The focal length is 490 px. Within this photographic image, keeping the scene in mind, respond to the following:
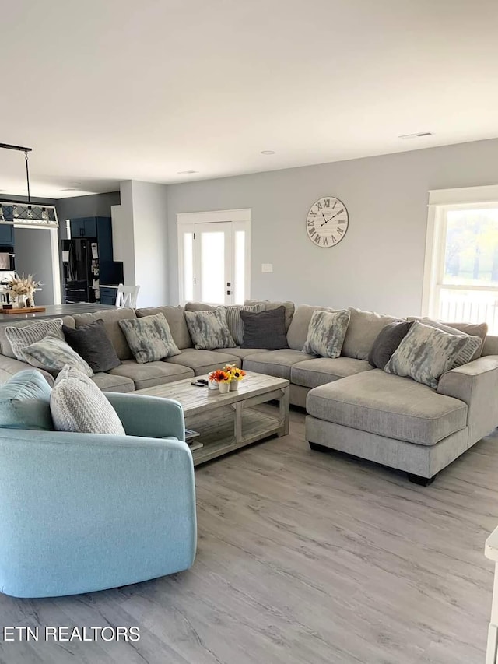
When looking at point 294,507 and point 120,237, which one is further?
point 120,237

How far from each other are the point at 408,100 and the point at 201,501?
3.22 m

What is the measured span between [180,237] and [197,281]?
0.80m

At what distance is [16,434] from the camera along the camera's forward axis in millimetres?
1859

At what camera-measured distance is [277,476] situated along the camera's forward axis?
318 centimetres

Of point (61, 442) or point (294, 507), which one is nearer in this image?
point (61, 442)

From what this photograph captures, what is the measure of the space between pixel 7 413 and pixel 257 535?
53.5 inches

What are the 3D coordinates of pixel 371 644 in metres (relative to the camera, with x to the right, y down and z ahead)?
(0.45, 1.15, 1.80)

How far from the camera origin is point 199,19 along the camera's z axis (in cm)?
243

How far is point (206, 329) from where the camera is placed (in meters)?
5.00

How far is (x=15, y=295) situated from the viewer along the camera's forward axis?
527cm

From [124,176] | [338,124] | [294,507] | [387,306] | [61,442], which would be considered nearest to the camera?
[61,442]

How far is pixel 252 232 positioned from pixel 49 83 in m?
4.15

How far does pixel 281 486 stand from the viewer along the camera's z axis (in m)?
3.04

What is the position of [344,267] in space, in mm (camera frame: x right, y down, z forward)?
(1227, -831, 6293)

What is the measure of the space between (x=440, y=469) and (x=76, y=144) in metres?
4.66

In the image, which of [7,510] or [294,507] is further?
[294,507]

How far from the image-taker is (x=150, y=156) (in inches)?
231

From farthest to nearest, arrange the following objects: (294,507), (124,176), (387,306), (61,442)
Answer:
(124,176)
(387,306)
(294,507)
(61,442)

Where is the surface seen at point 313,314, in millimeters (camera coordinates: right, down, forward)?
(657, -183, 5000)

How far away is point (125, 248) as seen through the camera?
8242 mm

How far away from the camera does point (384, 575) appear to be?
2.20 meters

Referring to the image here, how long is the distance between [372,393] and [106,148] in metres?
3.98
